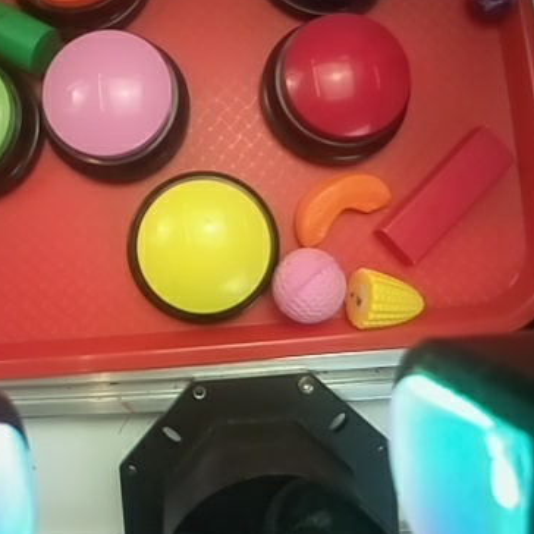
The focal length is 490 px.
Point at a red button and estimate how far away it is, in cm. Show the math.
Pixel: (339, 79)
Edge pixels: (276, 65), (410, 91)
Size in the image = √((410 - 276)² + (91 - 65)²) = 136 px
True size ≈ 7.6 cm
Distance from the camera = focal length · true size / size in the image = 490 · 7.6 / 136 = 27.4 cm
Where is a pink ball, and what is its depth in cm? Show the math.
Pixel: (308, 285)
Edge pixels: (308, 248), (308, 323)
Size in the image = 323 - 248 = 75 px
True size ≈ 4.0 cm
Distance from the camera = focal length · true size / size in the image = 490 · 4.0 / 75 = 26.1 cm
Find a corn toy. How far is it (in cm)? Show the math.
Pixel: (382, 300)
Edge pixels: (385, 275), (385, 327)
Size in the image = 327 - 275 = 52 px
True size ≈ 3.0 cm
Distance from the camera = focal length · true size / size in the image = 490 · 3.0 / 52 = 28.3 cm
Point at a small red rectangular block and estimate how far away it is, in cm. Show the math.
Pixel: (446, 192)
Edge pixels: (427, 177), (464, 213)
Size in the image = √((464 - 427)² + (213 - 177)²) = 52 px
True size ≈ 3.1 cm
Distance from the camera = focal length · true size / size in the image = 490 · 3.1 / 52 = 29.2 cm
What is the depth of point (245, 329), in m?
0.28
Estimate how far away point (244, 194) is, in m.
0.26
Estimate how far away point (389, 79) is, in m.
0.26
